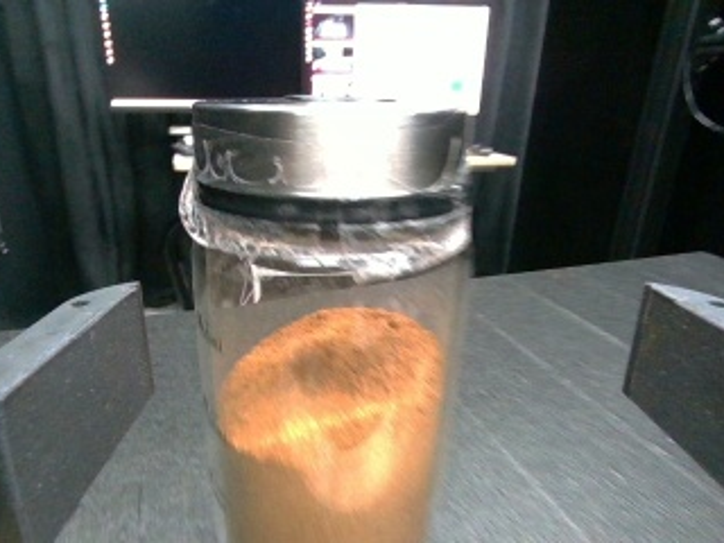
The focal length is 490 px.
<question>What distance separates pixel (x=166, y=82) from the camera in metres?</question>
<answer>Approx. 1.48 m</answer>
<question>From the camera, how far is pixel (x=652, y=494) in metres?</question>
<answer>Approx. 0.21 m</answer>
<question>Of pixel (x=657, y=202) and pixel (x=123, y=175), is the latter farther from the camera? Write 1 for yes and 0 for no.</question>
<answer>1</answer>
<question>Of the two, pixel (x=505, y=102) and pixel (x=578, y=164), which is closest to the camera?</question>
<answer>Pixel (x=578, y=164)</answer>
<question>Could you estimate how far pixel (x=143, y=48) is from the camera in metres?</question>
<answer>Approx. 1.43 m</answer>
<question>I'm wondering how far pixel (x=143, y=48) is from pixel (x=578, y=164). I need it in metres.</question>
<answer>Approx. 1.31 m</answer>
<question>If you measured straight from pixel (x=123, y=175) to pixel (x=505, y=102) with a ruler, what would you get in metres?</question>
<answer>Approx. 1.38 m</answer>
